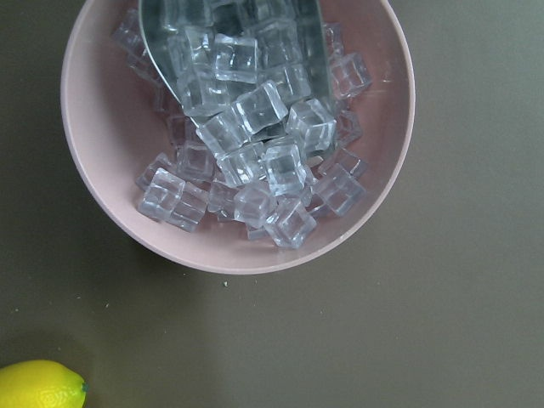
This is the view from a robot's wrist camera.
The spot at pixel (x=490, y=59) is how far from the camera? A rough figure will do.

Close to 325 millimetres.

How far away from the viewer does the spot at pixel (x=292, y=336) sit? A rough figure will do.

Roughly 335 millimetres from the viewpoint.

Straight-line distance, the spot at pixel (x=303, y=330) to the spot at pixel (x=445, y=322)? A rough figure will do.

Somewhere around 125 millimetres.

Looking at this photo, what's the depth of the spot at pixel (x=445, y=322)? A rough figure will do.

Roughly 341 millimetres from the viewpoint.

